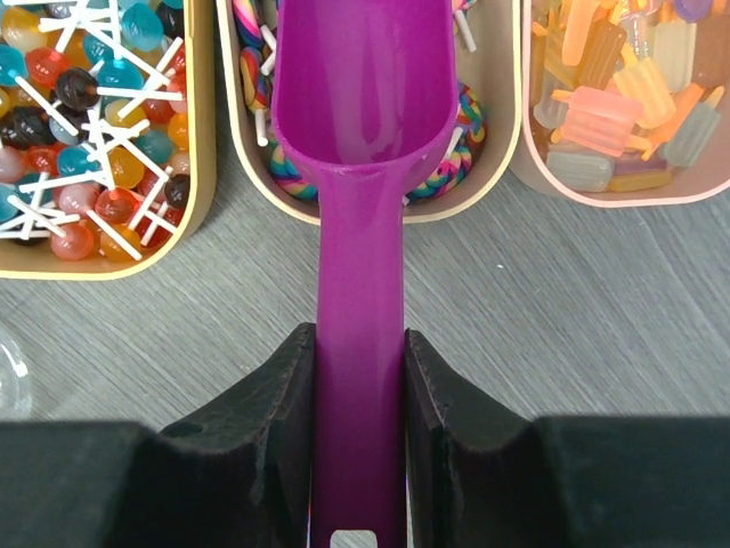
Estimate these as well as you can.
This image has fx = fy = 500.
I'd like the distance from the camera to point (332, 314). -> 0.121 meters
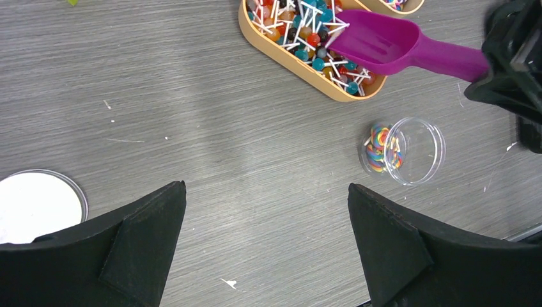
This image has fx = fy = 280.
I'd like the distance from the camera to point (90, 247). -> 0.071 meters
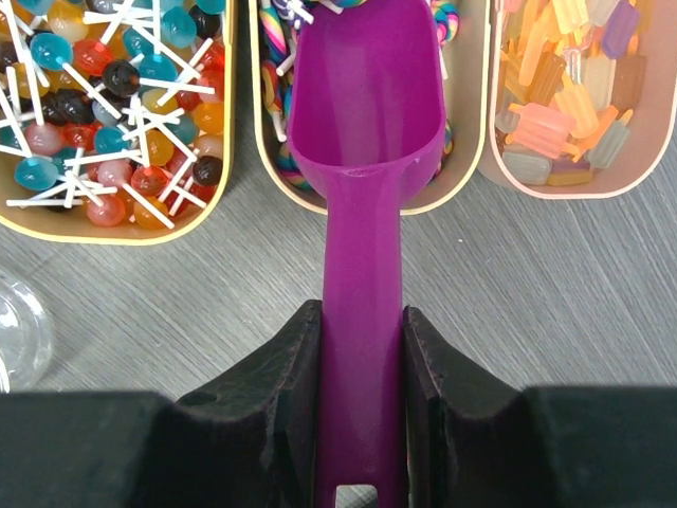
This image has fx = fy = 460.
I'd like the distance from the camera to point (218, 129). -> 0.214 meters
